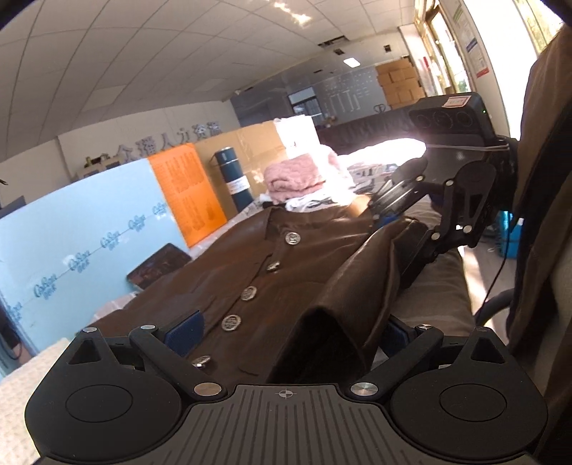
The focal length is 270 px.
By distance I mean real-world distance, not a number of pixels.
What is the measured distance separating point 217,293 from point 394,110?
1997mm

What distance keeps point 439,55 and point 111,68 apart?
4.645 m

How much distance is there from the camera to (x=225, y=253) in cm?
44.8

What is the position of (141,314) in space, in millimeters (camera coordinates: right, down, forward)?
(-200, 95, 320)

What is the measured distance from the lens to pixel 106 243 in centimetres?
41.8

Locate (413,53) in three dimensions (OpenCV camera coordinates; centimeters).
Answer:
(219.1, -333.5, 336.6)

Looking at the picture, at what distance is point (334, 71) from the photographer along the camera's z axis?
15.587ft

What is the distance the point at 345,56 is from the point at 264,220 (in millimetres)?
5818

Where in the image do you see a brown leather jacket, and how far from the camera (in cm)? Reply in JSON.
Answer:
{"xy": [250, 265], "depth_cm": 36.5}

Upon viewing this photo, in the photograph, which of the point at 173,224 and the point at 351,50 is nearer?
the point at 173,224

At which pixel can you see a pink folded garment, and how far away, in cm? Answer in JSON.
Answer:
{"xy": [297, 175], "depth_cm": 61.6}

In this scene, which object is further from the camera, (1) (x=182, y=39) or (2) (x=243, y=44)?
(2) (x=243, y=44)

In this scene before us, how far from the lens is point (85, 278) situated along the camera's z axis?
36.0cm

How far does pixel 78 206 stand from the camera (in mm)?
370

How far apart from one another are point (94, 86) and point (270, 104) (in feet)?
13.017

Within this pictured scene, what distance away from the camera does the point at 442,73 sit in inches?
127.12

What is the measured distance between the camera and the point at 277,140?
0.995 meters

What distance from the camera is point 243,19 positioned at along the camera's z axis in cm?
227.9

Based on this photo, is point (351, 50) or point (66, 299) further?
point (351, 50)
